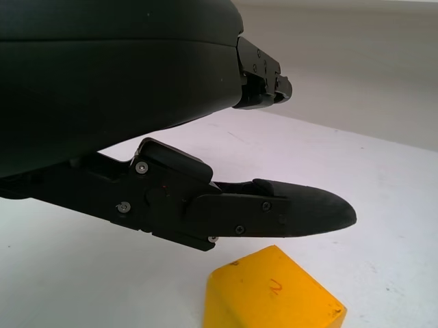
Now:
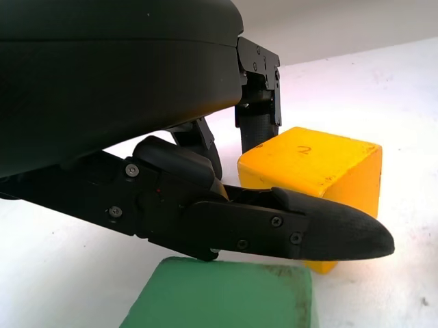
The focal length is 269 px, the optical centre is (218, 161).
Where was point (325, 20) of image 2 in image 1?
[346, 95]
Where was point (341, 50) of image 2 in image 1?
[351, 128]
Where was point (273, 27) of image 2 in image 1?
[296, 82]
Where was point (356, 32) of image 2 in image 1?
[369, 117]
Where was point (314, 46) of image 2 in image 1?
[327, 114]
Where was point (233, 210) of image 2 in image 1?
on the gripper
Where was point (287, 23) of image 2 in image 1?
[311, 84]
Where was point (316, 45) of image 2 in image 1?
[330, 114]
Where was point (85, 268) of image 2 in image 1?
[32, 311]
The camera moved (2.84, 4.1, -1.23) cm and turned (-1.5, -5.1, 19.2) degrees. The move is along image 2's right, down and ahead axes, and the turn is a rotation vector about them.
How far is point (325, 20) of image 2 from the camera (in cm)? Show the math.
Match in image 1: (346, 95)
Lens distortion: small
With the camera's turn undone = (346, 95) rotated by (1.5, 5.1, -19.2) degrees = (345, 40)
Parallax in x = 345 - 325 = 20 px
Pixels from centre = 345 - 218 = 127 px
Depth = (focal length * move right - pixels from centre * move ahead) / parallax = (269 * 2.84 - 127 * (-1.23)) / 20 = (763.96 - (-156.21)) / 20 = 920.17 / 20 = 46.0 cm
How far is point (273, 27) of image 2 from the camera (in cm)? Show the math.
Match in image 1: (296, 82)
Lens distortion: small
With the camera's turn undone = (296, 82) rotated by (1.5, 5.1, -19.2) degrees = (290, 46)
Parallax in y = 46 - 27 = 19 px
Pixels from centre = 46 - 161 = -115 px
Depth = (focal length * move down - pixels from centre * move ahead) / parallax = (269 * 4.1 - (-115) * (-1.23)) / 19 = (1102.9 - 141.45) / 19 = 961.45 / 19 = 50.6 cm
